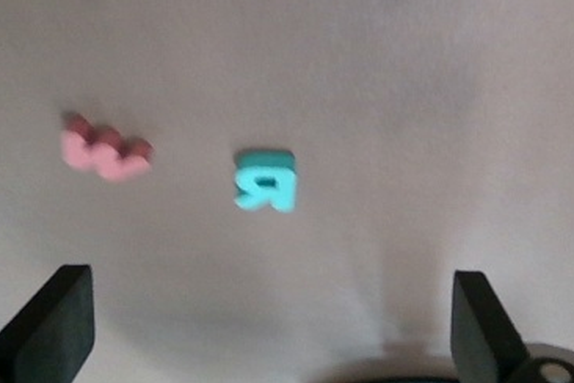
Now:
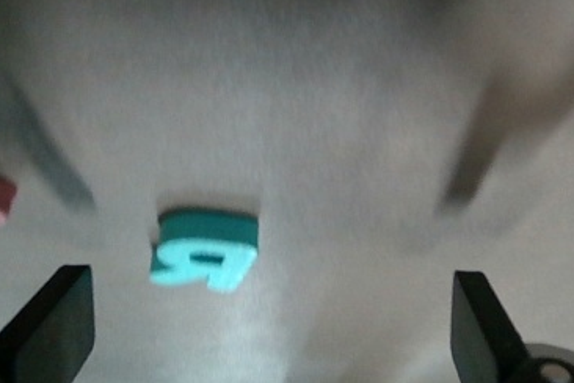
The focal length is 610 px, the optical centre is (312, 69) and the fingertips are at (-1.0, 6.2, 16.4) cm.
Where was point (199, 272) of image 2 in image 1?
[265, 194]
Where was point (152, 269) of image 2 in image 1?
[236, 195]
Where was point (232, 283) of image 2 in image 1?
[289, 202]
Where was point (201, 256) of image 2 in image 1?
[262, 181]
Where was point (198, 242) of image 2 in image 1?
[257, 169]
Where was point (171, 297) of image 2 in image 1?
[255, 221]
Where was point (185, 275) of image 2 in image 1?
[257, 198]
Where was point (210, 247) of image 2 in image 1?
[265, 172]
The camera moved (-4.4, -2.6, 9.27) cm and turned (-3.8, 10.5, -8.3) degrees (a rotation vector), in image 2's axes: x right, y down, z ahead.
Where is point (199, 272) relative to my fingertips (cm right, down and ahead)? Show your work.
Same point in image 1: (265, 194)
Lens distortion: small
Corrected for the turn = (265, 194) rotated by (3.8, -10.5, 8.3) degrees = (136, 139)
Shift in y = 139 - 272 = -133 px
Pixels from centre = 139 - 69 = 70 px
Depth = (focal length * move down - pixels from centre * move ahead) / shift = (610 * (-2.6) - 70 * 9.27) / (-133) = (-1586 - 648.9) / (-133) = -2234.9 / (-133) = 16.8 cm
Right of the camera = (x - centre x) * depth / focal length = (199 - 312) * 16.8 / 610 = -3.1 cm
Down from the camera = (y - centre y) * depth / focal length = (272 - 69) * 16.8 / 610 = 5.6 cm
Offset = (right, down, depth) - fingertips = (-3.1, 5.6, 16.8) - (-1.0, 6.2, 16.4) = (-2.1, -0.6, 0.4) cm
Between the fingers? maybe
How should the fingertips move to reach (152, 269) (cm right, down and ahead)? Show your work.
Same point in image 1: (236, 195)
Lens distortion: small
Corrected for the turn = (236, 195) rotated by (3.8, -10.5, 8.3) degrees = (105, 137)
Shift in y = 137 - 269 = -132 px
Pixels from centre = 137 - 69 = 68 px
Depth = (focal length * move down - pixels from centre * move ahead) / shift = (610 * (-2.6) - 68 * 9.27) / (-132) = (-1586 - 630.36) / (-132) = -2216.36 / (-132) = 16.8 cm
Right of the camera = (x - centre x) * depth / focal length = (152 - 312) * 16.8 / 610 = -4.4 cm
Down from the camera = (y - centre y) * depth / focal length = (269 - 69) * 16.8 / 610 = 5.5 cm
Offset = (right, down, depth) - fingertips = (-4.4, 5.5, 16.8) - (-1.0, 6.2, 16.4) = (-3.4, -0.7, 0.4) cm
Between the fingers? maybe
